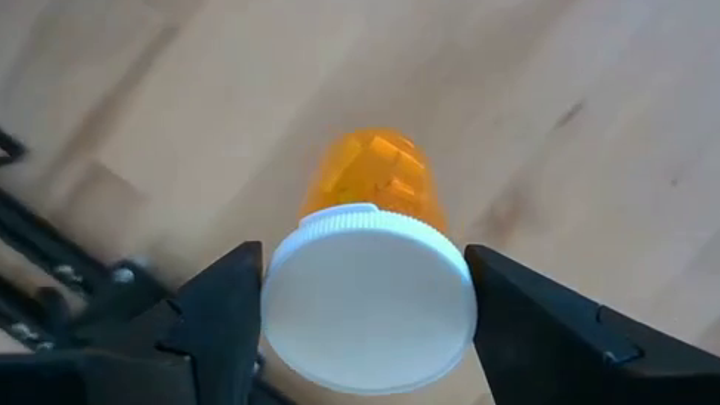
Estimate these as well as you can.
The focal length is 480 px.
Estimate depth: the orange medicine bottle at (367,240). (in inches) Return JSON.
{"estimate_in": 3.6}
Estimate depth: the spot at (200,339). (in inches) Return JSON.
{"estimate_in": 2.6}
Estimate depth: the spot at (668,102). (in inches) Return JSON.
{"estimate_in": 13.4}
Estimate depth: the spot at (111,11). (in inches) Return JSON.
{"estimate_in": 11.8}
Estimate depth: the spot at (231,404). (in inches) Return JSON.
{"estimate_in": 3.2}
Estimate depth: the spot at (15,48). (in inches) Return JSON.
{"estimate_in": 11.7}
